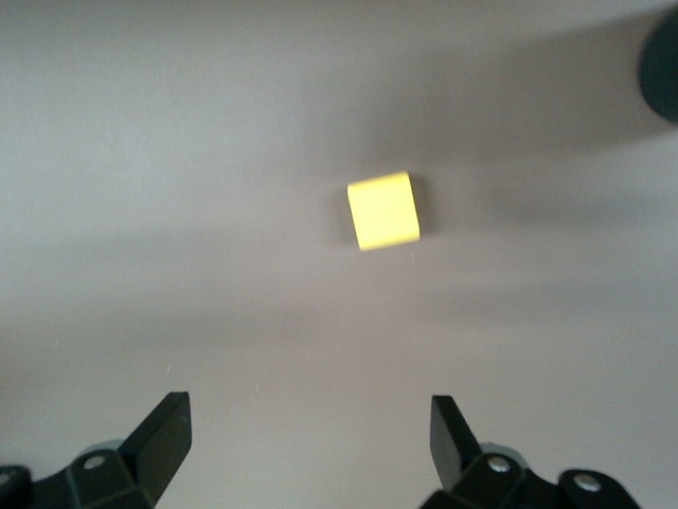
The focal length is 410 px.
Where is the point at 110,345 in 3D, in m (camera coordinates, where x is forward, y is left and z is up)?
(0.438, 0.249, -0.096)

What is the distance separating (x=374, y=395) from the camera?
1.358ft

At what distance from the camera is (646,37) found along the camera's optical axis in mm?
320

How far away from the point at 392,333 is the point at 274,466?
20.4cm

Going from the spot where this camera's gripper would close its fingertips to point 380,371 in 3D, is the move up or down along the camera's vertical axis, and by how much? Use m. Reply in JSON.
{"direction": "down", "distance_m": 0.055}

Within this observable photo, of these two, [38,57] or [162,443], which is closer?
[162,443]

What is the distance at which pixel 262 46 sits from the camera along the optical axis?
355 mm

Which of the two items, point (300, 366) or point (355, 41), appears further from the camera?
point (300, 366)

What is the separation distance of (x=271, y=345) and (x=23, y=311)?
27.8 cm

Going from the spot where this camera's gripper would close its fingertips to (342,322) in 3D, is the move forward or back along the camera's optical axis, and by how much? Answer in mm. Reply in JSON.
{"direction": "forward", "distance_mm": 238}

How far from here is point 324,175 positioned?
37.3 cm

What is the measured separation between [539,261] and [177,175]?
345 millimetres

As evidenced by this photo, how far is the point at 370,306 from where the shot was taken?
0.40 m

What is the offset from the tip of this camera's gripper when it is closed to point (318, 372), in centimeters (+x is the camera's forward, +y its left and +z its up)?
(25.2, 1.3, -5.8)

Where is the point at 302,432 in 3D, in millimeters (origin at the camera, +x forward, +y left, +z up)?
(433, 42, -187)

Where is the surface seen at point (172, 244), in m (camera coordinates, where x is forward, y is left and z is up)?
(0.404, 0.168, 0.012)

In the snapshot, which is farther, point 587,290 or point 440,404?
point 587,290

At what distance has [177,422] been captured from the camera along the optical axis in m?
0.14

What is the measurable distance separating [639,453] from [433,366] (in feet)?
0.71

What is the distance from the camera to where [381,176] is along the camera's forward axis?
0.37m

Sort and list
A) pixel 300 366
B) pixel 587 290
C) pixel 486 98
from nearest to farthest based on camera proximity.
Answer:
pixel 486 98
pixel 587 290
pixel 300 366

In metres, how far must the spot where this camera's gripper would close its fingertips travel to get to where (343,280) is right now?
0.23

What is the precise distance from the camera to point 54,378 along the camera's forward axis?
0.46m

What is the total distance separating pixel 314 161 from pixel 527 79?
191 millimetres

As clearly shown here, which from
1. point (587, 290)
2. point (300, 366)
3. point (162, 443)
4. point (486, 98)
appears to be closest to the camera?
point (162, 443)

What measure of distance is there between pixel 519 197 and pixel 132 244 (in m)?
0.37

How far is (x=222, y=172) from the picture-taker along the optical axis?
1.255ft
